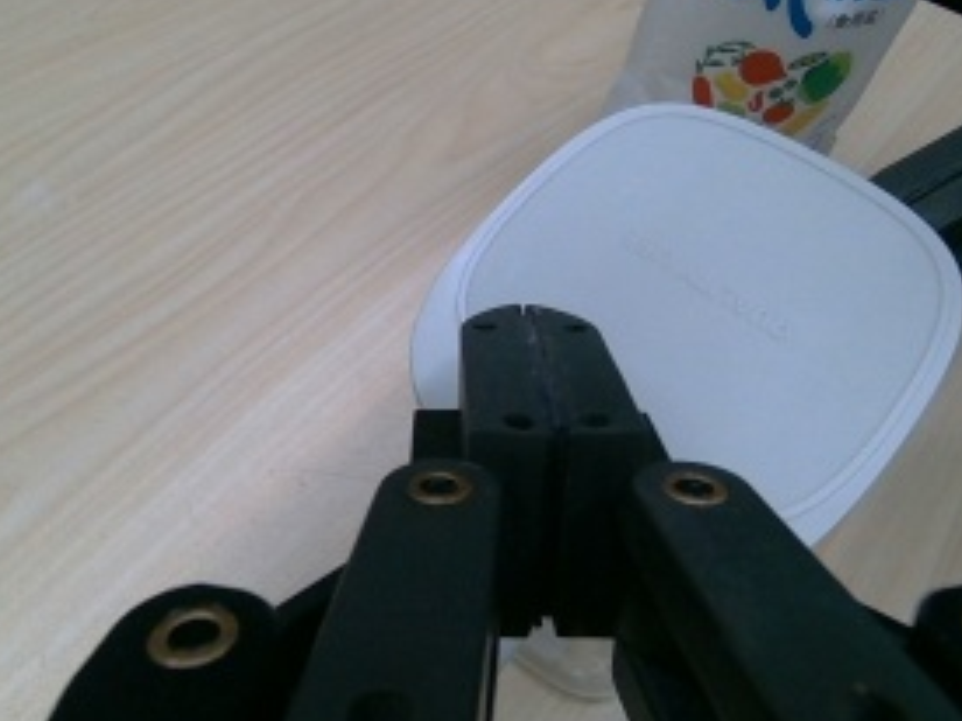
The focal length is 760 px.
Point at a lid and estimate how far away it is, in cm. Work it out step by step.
Location: (757, 278)
Edge pixels: (481, 225), (936, 387)
Size in pixels = √((936 - 481)² + (387 - 225)²) = 483 px
Physical size ≈ 7.3 cm
Distance = focal length × physical size / size in pixels = 760 × 7.3 / 483 = 11.5 cm
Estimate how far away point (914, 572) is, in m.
0.23
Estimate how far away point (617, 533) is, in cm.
8.1
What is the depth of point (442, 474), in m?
0.08
